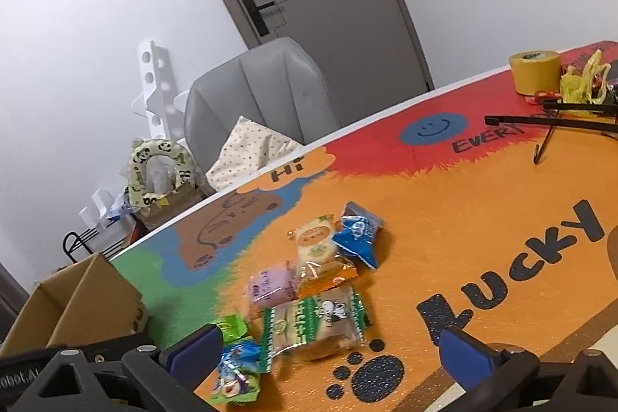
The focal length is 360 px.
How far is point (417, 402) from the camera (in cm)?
19.9
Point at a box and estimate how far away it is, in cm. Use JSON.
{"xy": [84, 305], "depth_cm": 28.9}
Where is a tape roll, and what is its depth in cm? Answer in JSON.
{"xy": [537, 71], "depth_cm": 38.8}
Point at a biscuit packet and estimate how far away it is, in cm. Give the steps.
Pixel: (321, 324)
Edges: (262, 343), (365, 311)
Span in the image = √((365 - 262)² + (343 - 311)²) = 108 px
Actual span ≈ 8.2 cm
Depth = focal length × actual span / span in the image = 360 × 8.2 / 108 = 27.3 cm
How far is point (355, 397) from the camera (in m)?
0.218
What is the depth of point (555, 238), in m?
0.241
